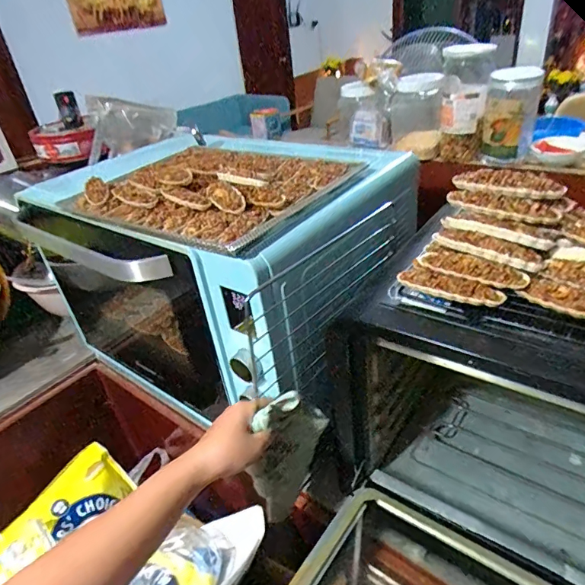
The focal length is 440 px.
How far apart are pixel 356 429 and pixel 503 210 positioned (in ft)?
1.129

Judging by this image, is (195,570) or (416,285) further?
(195,570)

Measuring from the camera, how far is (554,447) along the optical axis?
0.693 m

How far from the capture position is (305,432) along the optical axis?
1.827ft

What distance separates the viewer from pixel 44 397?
1.053 m

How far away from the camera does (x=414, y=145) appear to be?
36.50 inches

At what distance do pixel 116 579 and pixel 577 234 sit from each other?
535mm

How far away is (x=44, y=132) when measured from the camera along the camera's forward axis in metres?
1.361

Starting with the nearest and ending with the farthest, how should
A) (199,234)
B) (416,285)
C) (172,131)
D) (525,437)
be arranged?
(416,285), (199,234), (525,437), (172,131)

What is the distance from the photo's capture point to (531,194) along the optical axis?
0.436 meters

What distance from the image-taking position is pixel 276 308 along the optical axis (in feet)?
1.712

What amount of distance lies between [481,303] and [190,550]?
0.513m

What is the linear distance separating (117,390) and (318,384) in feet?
2.436

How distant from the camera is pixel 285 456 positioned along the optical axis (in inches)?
21.63

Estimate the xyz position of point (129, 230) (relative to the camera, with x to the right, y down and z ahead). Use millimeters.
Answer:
(-244, -93, 651)

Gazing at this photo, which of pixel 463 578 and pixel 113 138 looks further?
pixel 113 138

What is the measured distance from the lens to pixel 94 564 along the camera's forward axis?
1.242ft

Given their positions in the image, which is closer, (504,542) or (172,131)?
(504,542)

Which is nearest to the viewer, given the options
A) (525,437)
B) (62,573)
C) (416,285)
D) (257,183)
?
(62,573)

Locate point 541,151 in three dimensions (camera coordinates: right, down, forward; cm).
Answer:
(43.7, -24.7, 76.5)

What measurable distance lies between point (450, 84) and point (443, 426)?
62.8 cm

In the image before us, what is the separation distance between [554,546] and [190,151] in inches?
33.29

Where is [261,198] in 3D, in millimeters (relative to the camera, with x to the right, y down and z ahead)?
(-39, -120, 556)
